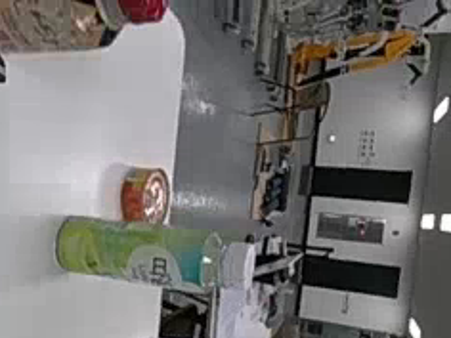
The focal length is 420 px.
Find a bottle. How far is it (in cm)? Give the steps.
Location: (174, 258)
Endpoints: (151, 282), (159, 225)
Apparent size = √((159 - 151)² + (282 - 225)²) = 58 px
True size ≈ 4.9 cm
Distance = focal length × true size / apparent size = 420 × 4.9 / 58 = 35.5 cm
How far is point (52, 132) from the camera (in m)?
0.367
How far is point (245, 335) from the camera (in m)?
1.740
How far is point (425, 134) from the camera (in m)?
6.374
